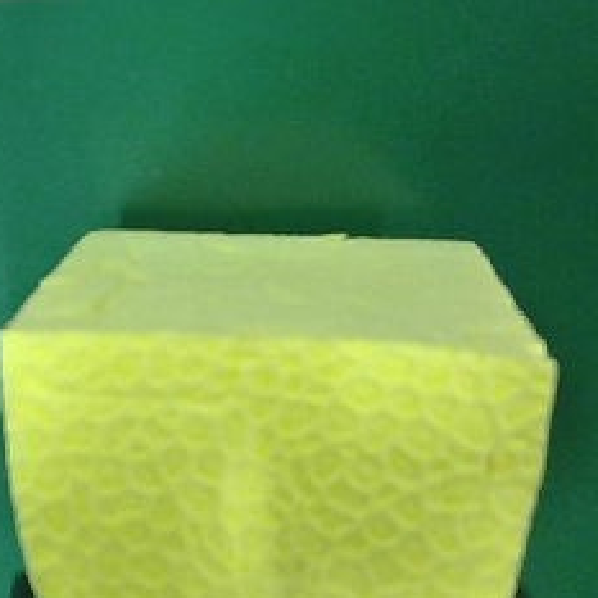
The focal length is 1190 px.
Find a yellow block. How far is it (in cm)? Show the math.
Pixel: (278, 435)
Edges: (19, 524), (527, 524)
Apparent size = 527 - 19 = 508 px
Actual size ≈ 5.8 cm
Distance = focal length × actual size / apparent size = 1190 × 5.8 / 508 = 13.6 cm
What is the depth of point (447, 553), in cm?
13.5
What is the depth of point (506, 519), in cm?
13.4
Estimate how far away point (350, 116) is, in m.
0.19
